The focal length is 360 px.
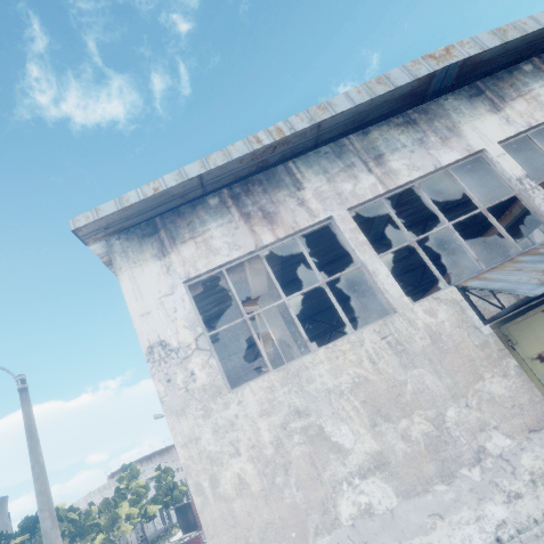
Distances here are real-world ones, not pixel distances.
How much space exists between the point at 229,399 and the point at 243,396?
27 cm

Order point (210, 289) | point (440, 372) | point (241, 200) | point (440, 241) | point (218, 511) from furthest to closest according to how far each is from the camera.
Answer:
point (440, 241) → point (210, 289) → point (241, 200) → point (440, 372) → point (218, 511)

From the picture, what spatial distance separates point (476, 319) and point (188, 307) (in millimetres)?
5805

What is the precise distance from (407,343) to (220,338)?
12.5m

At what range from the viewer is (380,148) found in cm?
938

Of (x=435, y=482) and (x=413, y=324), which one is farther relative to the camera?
(x=413, y=324)

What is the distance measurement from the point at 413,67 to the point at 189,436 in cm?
990

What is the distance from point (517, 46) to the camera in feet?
33.1

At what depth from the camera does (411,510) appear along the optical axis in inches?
237

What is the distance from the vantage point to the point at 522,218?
806 inches

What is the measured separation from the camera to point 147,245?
8366 millimetres

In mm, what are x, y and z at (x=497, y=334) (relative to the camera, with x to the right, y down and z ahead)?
(4315, 1231, 7269)

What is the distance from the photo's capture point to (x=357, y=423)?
6624mm

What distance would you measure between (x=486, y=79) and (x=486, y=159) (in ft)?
8.32

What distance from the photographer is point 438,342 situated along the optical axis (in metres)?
7.25

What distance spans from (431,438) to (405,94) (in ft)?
26.3

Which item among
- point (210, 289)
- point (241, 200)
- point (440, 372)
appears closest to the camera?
point (440, 372)

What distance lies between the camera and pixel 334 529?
5.91 metres

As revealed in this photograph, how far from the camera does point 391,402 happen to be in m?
6.78

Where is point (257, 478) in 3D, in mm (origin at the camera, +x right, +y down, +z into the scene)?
(-276, 3663, 6248)

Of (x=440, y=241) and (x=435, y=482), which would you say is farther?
(x=440, y=241)

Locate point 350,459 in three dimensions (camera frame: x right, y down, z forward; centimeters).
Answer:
(137, 332, 637)

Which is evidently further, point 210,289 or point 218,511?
point 210,289
